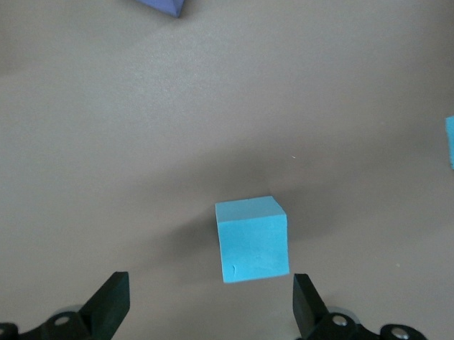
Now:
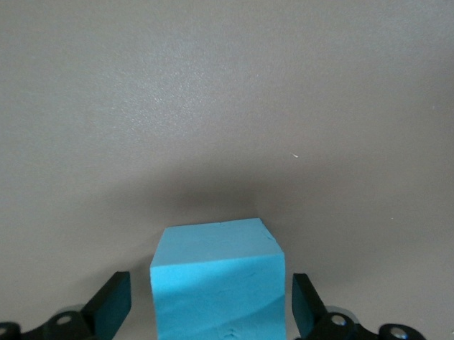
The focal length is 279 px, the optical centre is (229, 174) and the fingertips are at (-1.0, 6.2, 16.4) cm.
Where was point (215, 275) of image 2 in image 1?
[251, 227]
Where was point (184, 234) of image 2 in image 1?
[228, 207]
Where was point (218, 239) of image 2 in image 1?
[249, 208]
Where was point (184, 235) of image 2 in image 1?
[228, 207]
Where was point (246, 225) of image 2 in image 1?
[264, 200]
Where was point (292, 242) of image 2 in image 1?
[291, 210]
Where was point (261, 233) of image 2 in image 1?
[273, 204]
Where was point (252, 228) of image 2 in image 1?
[268, 201]
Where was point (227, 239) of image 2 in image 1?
[254, 208]
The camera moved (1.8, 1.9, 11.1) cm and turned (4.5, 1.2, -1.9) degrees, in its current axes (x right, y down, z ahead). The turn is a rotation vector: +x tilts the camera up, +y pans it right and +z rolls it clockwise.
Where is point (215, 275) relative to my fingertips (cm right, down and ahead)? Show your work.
In image 1: (251, 227)
Lens distortion: small
With the camera's turn undone = (251, 227) rotated by (-4.5, -1.2, 1.9) degrees = (243, 251)
Disparity in x = 243 - 215 = 28 px
Pixels from centre = 243 - 229 = 14 px
Depth = (focal length × move right - pixels from centre × move ahead) / disparity = (279 × 1.8 - 14 × 11.1) / 28 = (502.2 - 155.4) / 28 = 346.8 / 28 = 12.4 cm
Right of the camera = (x - centre x) × depth / focal length = (215 - 229) × 12.4 / 279 = -0.6 cm
Down from the camera = (y - centre y) × depth / focal length = (275 - 174) × 12.4 / 279 = 4.5 cm
From the fingertips = (right, down, depth) - fingertips = (-0.6, 4.5, 12.4) - (-1.0, 6.2, 16.4) = (0.4, -1.7, -4.0) cm
Between the fingers? no
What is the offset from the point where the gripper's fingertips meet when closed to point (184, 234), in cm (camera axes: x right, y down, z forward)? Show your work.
In image 1: (228, 207)
Lens distortion: small
With the camera's turn undone = (228, 207) rotated by (-4.5, -1.2, 1.9) degrees = (221, 229)
Disparity in x = 221 - 184 = 37 px
Pixels from centre = 221 - 229 = -8 px
Depth = (focal length × move right - pixels from centre × move ahead) / disparity = (279 × 1.8 - (-8) × 11.1) / 37 = (502.2 - (-88.8)) / 37 = 591 / 37 = 16.0 cm
Right of the camera = (x - centre x) × depth / focal length = (184 - 229) × 16.0 / 279 = -2.6 cm
Down from the camera = (y - centre y) × depth / focal length = (234 - 174) × 16.0 / 279 = 3.4 cm
From the fingertips = (right, down, depth) - fingertips = (-2.6, 3.4, 16.0) - (-1.0, 6.2, 16.4) = (-1.6, -2.8, -0.4) cm
Between the fingers? no
